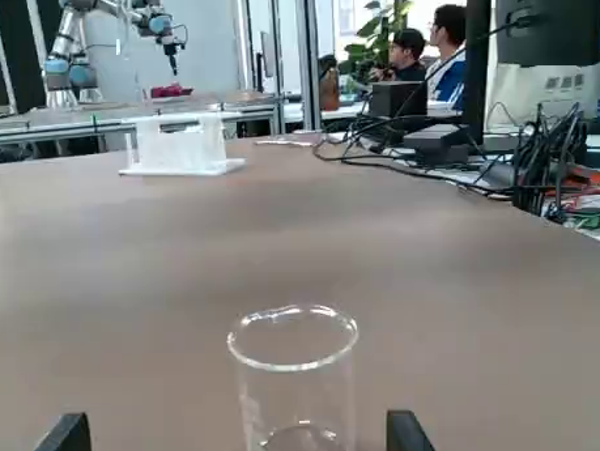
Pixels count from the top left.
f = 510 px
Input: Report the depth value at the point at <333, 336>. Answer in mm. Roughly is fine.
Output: The point at <333, 336> has a depth from the camera of 296 mm.
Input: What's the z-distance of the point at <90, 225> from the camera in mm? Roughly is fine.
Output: Looking through the camera, the point at <90, 225> is about 587 mm away.
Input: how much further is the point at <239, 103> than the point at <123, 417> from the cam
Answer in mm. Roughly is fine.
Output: Relative to the camera, the point at <239, 103> is deeper than the point at <123, 417> by 1739 mm.
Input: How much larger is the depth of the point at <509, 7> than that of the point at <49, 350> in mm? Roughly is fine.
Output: Taking the point at <49, 350> as the reference, the point at <509, 7> is farther away by 627 mm.
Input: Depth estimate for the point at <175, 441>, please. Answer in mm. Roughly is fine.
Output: The estimated depth of the point at <175, 441> from the camera is 215 mm.
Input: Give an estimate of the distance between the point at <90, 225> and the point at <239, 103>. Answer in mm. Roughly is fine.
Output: The distance separating the point at <90, 225> and the point at <239, 103> is roughly 1461 mm.
